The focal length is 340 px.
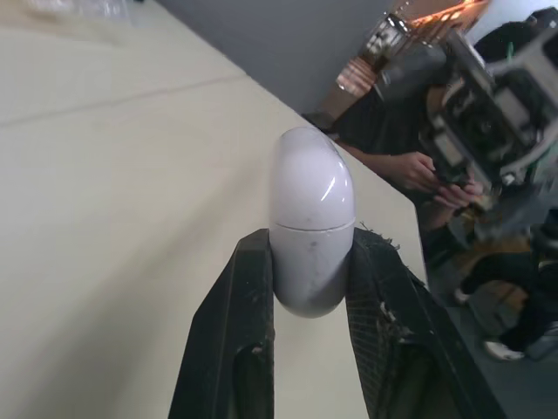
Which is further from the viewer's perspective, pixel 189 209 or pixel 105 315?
pixel 189 209

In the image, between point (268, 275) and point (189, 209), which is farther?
point (189, 209)

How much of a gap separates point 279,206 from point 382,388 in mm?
41

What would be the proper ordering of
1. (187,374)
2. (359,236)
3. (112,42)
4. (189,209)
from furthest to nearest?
1. (112,42)
2. (189,209)
3. (359,236)
4. (187,374)

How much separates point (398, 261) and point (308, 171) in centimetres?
2.7

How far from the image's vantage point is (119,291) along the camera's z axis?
0.17 metres

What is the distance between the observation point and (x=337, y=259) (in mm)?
77

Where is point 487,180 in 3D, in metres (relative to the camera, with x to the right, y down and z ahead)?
(0.119, -0.017, 0.201)

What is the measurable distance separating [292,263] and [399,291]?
0.079ft

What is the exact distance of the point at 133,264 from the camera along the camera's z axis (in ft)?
0.61

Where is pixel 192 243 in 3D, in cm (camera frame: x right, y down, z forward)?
(-6.1, 2.2, 22.5)

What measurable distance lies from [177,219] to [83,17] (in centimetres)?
29.8

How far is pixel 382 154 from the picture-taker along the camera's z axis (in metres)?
0.93

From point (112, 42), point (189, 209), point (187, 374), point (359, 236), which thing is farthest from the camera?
point (112, 42)

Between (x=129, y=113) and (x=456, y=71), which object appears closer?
(x=456, y=71)

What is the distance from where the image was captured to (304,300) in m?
0.08

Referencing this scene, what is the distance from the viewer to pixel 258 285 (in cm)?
6.7

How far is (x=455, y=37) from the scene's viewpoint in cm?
19.6

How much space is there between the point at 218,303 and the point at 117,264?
0.456 feet

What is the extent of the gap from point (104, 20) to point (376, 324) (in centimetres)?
47.4

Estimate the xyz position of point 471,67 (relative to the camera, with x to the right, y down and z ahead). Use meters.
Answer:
(0.102, -0.078, 0.186)

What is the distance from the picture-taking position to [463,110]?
0.644 feet

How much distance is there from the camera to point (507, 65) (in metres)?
0.18
